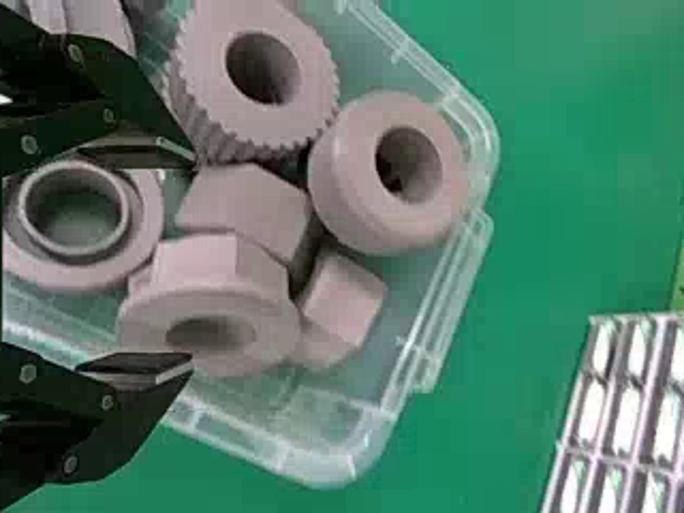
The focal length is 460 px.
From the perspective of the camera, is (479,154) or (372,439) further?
(479,154)

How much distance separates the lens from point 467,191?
29.9cm

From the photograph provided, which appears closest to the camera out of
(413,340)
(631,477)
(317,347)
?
(413,340)

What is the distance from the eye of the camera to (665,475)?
38.6 centimetres

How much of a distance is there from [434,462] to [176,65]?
39.6 cm

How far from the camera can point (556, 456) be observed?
0.493m

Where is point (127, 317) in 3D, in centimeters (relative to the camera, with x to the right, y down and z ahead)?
(-10.8, 3.1, 24.4)

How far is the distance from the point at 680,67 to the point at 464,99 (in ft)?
2.194

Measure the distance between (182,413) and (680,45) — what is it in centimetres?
94.9

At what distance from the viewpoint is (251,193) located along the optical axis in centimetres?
30.5

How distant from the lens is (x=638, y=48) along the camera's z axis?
68.8 centimetres

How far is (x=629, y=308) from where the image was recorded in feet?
1.929

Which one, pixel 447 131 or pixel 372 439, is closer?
pixel 372 439

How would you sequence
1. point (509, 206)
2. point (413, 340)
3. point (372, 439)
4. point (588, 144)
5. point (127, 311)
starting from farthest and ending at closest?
1. point (588, 144)
2. point (509, 206)
3. point (413, 340)
4. point (372, 439)
5. point (127, 311)

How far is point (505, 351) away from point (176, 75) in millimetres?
407

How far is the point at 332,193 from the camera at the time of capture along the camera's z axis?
0.273 m

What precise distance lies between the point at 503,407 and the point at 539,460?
8.0 centimetres

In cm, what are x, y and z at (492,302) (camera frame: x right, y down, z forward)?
(16.7, 5.1, 49.7)

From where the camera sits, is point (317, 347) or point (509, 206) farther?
point (509, 206)

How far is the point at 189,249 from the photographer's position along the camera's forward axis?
10.46 inches

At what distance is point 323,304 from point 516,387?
0.955 feet

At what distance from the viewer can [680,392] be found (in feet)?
1.347

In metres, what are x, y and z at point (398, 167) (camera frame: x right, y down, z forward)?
(0.041, -0.064, 0.332)
